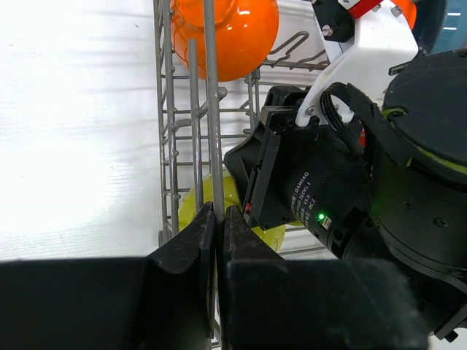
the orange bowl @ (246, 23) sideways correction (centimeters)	1.7 to the right
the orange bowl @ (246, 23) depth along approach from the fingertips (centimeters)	18.6
